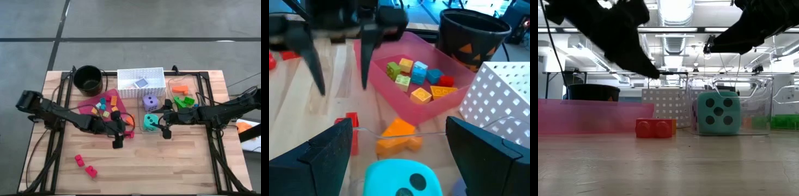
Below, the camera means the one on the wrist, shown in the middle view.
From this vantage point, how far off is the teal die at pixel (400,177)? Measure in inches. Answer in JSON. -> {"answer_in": 7.3}
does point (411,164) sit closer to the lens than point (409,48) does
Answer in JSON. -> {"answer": true}
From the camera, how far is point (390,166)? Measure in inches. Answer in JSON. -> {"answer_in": 7.5}
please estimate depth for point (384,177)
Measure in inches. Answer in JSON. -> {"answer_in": 7.1}
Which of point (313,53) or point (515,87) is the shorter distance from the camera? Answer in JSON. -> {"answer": "point (313,53)"}
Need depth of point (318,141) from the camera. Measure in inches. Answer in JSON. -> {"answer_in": 2.8}
